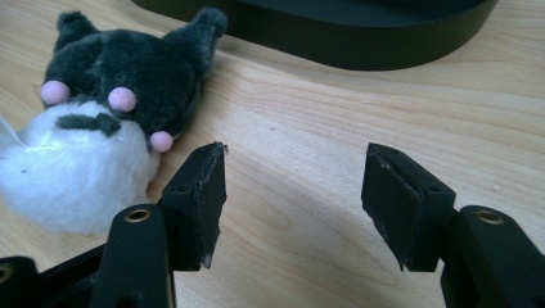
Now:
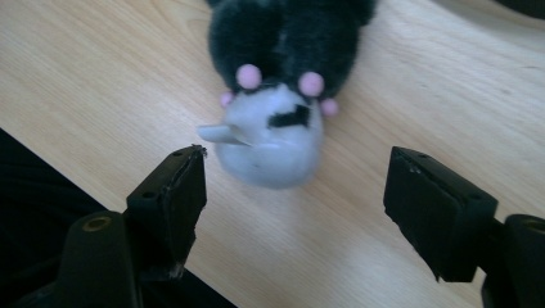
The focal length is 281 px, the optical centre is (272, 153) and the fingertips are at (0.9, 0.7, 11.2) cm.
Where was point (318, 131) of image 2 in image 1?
[131, 150]
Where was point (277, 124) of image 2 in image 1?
[65, 125]
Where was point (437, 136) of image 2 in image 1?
[294, 172]
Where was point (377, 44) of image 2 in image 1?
[228, 100]
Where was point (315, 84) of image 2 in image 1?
[123, 95]
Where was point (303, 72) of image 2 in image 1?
[114, 88]
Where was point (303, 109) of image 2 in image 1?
[108, 119]
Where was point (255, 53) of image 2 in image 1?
[68, 75]
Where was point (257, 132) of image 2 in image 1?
[39, 135]
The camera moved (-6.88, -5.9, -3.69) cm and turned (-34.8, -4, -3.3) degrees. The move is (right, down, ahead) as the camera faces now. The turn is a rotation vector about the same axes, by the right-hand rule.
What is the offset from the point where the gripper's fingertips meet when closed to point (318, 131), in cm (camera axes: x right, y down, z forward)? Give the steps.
Match in image 1: (131, 150)
Lens distortion: small
With the camera's turn undone = (131, 150) rotated by (34.8, 4, 3.3) degrees = (132, -53)
Disparity in x = 132 - 318 = -186 px
Pixels from centre = 132 - 272 = -140 px
Depth = (focal length * move right - pixels from centre * move ahead) / disparity = (281 * (-6.88) - (-140) * (-3.69)) / (-186) = (-1933.28 - 516.6) / (-186) = -2449.88 / (-186) = 13.2 cm
Right of the camera = (x - centre x) * depth / focal length = (318 - 272) * 13.2 / 281 = 2.2 cm
Down from the camera = (y - centre y) * depth / focal length = (131 - 153) * 13.2 / 281 = -1.0 cm
Offset = (right, down, depth) - fingertips = (2.2, -1.0, 13.2) - (0.9, 0.7, 11.2) = (1.3, -1.7, 2.0) cm
If I closed now, would that point be between the fingertips? no
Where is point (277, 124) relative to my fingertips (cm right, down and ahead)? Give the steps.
Match in image 1: (65, 125)
Lens distortion: small
With the camera's turn undone = (65, 125) rotated by (34.8, 4, 3.3) degrees = (44, -95)
Disparity in x = 44 - 277 = -233 px
Pixels from centre = 44 - 272 = -228 px
Depth = (focal length * move right - pixels from centre * move ahead) / disparity = (281 * (-6.88) - (-228) * (-3.69)) / (-233) = (-1933.28 - 841.32) / (-233) = -2774.6 / (-233) = 11.9 cm
Right of the camera = (x - centre x) * depth / focal length = (277 - 272) * 11.9 / 281 = 0.2 cm
Down from the camera = (y - centre y) * depth / focal length = (124 - 153) * 11.9 / 281 = -1.2 cm
Offset = (right, down, depth) - fingertips = (0.2, -1.2, 11.9) - (0.9, 0.7, 11.2) = (-0.7, -1.9, 0.7) cm
If I closed now, would that point be between the fingertips? maybe
